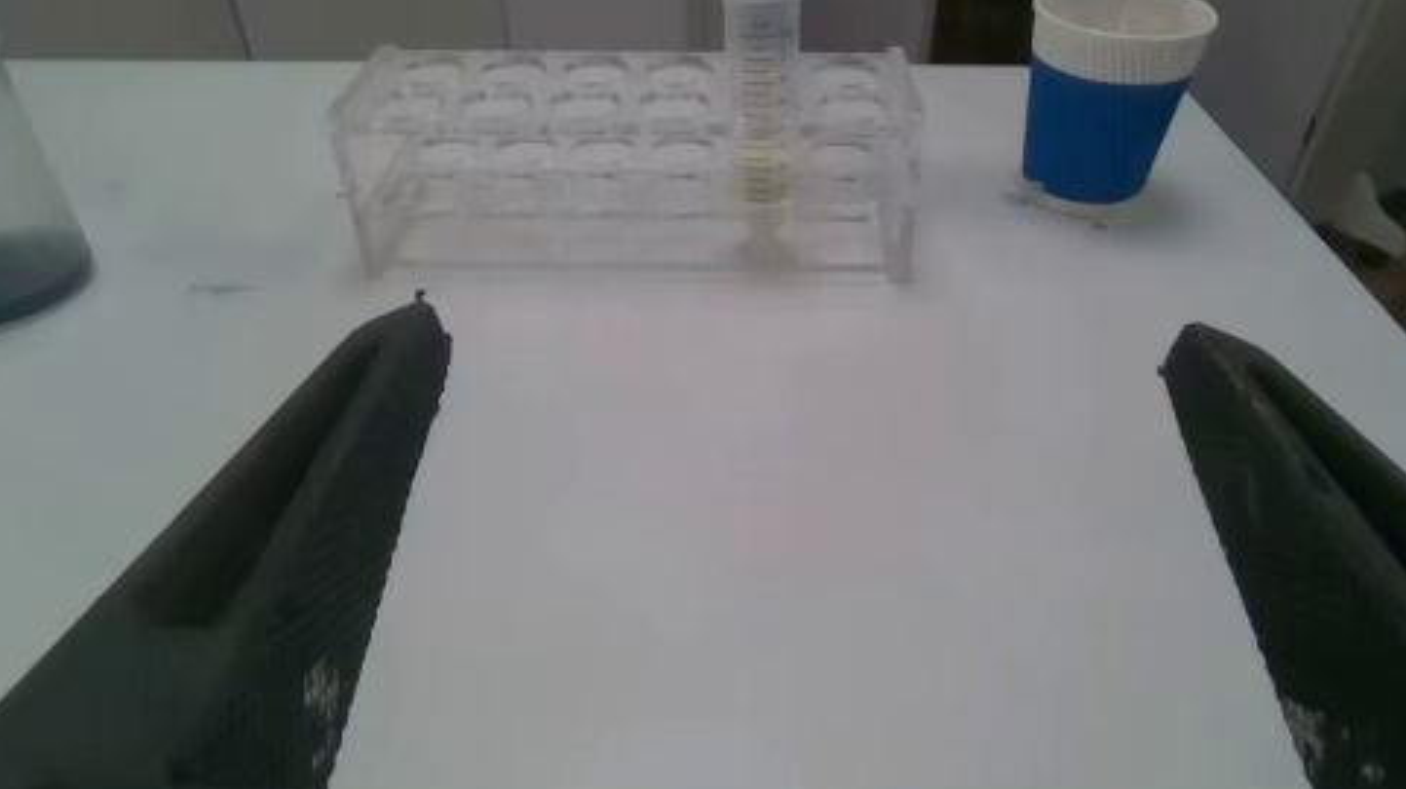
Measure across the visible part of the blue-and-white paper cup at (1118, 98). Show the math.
True size ~ 6.2 cm
Edges: (1031, 91), (1176, 103)
Size in pixels = sqrt((1176 - 1031)**2 + (103 - 91)**2) = 145 px
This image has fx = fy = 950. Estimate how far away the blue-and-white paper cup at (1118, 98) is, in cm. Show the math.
Depth = focal length * true size / size in pixels = 950 * 6.2 / 145 = 40.6 cm
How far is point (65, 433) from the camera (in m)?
0.340
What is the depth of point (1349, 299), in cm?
40.4
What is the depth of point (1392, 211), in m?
1.813
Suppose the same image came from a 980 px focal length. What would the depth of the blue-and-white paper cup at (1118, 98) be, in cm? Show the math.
Depth = focal length * true size / size in pixels = 980 * 6.2 / 145 = 41.9 cm
